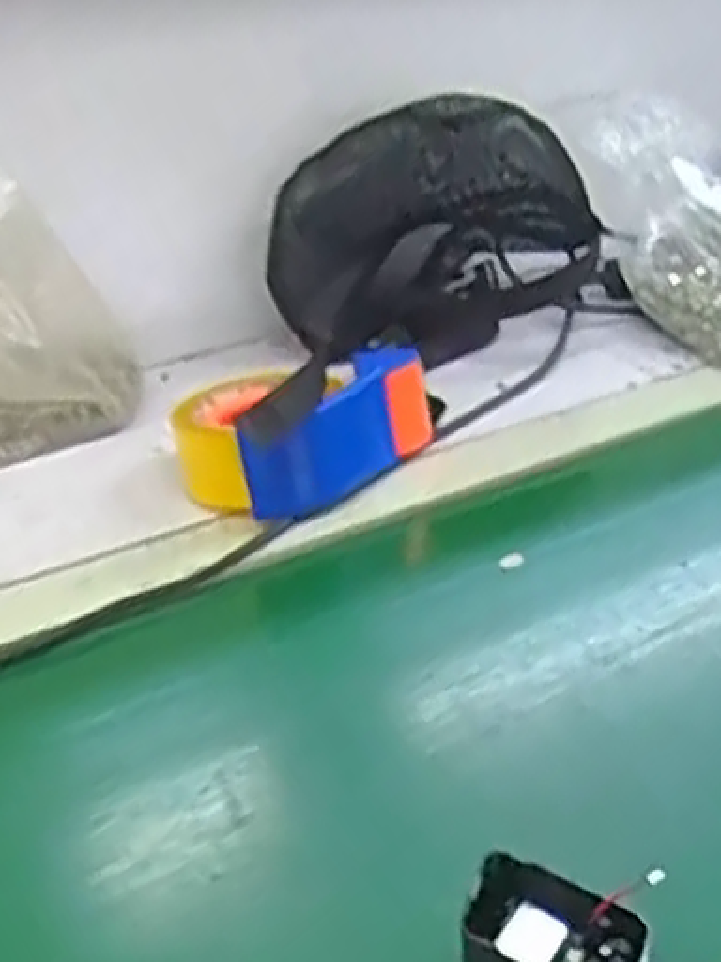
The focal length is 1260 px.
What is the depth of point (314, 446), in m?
0.752
